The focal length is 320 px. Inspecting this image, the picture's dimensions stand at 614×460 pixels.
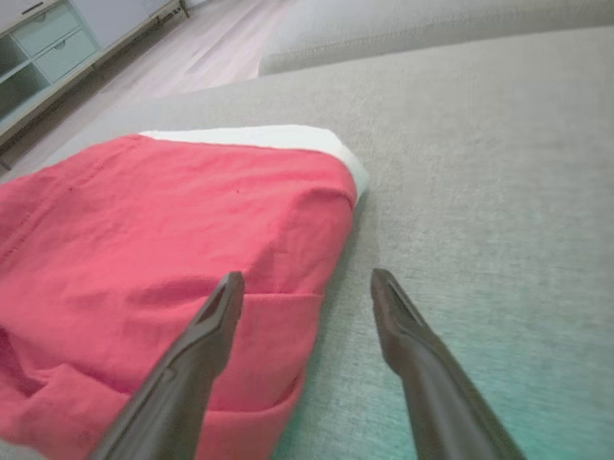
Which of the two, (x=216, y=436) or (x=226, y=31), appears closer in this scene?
(x=216, y=436)

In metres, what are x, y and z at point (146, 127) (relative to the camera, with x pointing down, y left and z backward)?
(-0.115, 0.180, -0.359)

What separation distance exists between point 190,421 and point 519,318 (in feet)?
0.378

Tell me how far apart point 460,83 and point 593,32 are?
11.4cm

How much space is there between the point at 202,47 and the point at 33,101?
1.014 meters

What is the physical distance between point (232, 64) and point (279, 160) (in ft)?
5.508

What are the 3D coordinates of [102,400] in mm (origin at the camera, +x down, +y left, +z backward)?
(50, 61, -87)

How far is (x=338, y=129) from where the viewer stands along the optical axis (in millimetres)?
228

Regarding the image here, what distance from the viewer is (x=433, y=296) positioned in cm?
12.8

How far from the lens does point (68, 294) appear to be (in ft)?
0.376

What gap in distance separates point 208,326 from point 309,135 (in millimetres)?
113

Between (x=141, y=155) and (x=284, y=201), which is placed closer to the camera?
(x=284, y=201)

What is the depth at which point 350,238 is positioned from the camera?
16.0 cm

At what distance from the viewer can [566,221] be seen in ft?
0.430

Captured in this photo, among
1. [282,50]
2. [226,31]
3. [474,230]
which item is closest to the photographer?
[474,230]

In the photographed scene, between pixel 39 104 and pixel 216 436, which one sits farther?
pixel 39 104

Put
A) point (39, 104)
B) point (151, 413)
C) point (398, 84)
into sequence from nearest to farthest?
point (151, 413)
point (398, 84)
point (39, 104)

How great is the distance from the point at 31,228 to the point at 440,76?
26.8 centimetres

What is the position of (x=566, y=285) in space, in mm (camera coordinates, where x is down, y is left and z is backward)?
(21, -97, -115)

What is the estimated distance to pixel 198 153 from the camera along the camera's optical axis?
0.170m

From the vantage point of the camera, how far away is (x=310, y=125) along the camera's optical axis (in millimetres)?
244

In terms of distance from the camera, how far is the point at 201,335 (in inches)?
3.06

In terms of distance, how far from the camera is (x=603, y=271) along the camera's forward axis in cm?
11.4
